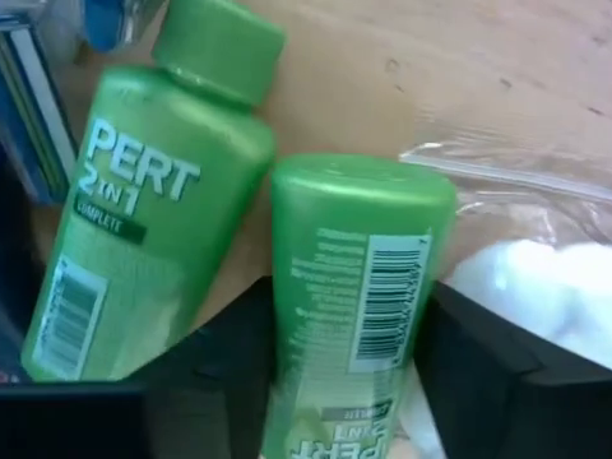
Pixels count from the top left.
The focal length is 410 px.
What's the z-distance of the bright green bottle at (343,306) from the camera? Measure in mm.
Estimated at 82 mm.
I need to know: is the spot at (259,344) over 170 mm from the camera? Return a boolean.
false
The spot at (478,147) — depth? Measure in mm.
The camera is 99 mm from the spot at (478,147).
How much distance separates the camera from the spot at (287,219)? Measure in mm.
Looks like 79 mm.
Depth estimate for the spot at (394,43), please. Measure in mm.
Close to 93 mm.
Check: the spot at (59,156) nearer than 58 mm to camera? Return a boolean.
false
